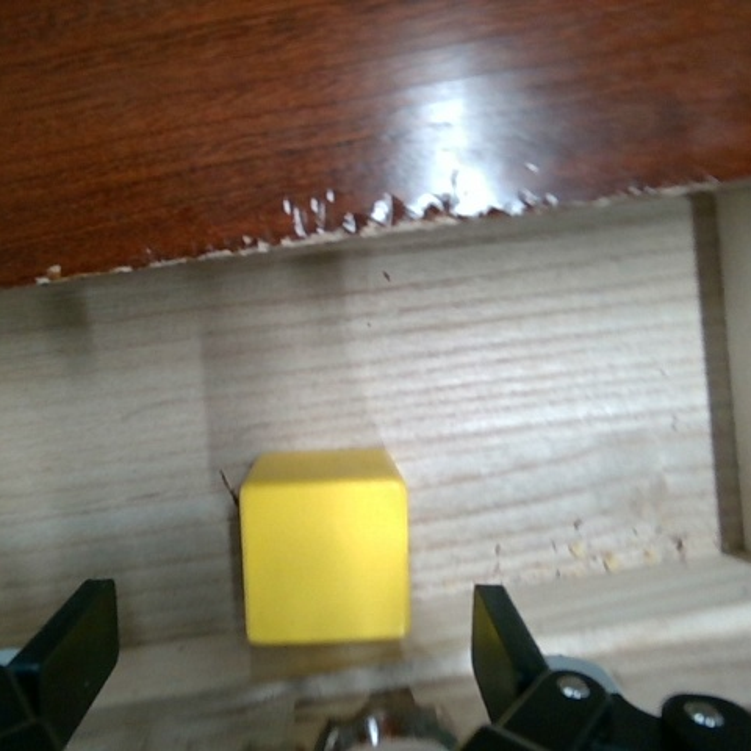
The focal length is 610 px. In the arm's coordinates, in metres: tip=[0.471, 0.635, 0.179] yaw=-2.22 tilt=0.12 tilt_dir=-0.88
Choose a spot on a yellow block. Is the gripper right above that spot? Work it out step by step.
Yellow block: pixel (324, 517)
Going straight down, the gripper lands at: (301, 583)
Error right in the picture ≈ 0.008 m
Error up in the picture ≈ 0.020 m
Picture right, in the arm's axes = (cos(yaw), sin(yaw)) = (cos(-2.22), sin(-2.22)) = (-0.605, -0.797)
Picture up, in the arm's axes = (-sin(yaw), cos(yaw)) = (0.797, -0.605)
Move = error right · picture right + error up · picture up = 0.008 · (-0.605, -0.797) + 0.020 · (0.797, -0.605) = (0.011, -0.018) m
New position = tip + move = (0.471, 0.635) + (0.011, -0.018) = (0.482, 0.617) m
Length of the move = √(0.011² + (-0.018)²) = 0.021 m
Lined up (within 0.02 m)? 0.021 ≥ 0.02, so no
